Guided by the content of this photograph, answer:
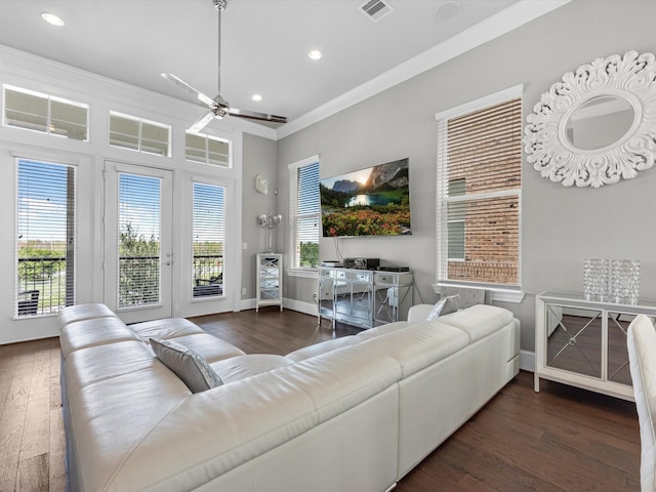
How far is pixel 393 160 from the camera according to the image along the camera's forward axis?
13.0 feet

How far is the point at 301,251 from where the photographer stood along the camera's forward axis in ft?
18.0

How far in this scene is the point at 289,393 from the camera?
100 cm

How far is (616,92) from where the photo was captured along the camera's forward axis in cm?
238

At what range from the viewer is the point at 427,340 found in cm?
159

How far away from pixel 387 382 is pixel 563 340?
183 centimetres

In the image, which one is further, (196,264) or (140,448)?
(196,264)

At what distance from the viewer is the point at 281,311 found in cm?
542

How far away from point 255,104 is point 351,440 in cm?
474

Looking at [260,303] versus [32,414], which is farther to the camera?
[260,303]

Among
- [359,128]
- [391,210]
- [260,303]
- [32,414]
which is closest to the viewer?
[32,414]

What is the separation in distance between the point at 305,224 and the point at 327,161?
1129 mm

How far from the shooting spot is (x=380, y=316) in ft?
12.2

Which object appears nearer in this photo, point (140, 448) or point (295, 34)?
point (140, 448)

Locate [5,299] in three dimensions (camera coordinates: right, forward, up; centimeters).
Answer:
(-362, 361, -60)

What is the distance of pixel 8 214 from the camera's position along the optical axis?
11.8 ft

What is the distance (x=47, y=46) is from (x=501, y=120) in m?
4.80

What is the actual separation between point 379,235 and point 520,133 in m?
1.73

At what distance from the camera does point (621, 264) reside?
2215 mm

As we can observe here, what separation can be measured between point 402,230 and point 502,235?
3.31ft

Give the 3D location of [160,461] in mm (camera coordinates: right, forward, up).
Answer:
(-372, 713, -479)

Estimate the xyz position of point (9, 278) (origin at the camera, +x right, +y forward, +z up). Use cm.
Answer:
(-358, 362, -36)

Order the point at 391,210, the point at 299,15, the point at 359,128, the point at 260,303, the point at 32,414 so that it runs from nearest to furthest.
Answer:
the point at 32,414
the point at 299,15
the point at 391,210
the point at 359,128
the point at 260,303
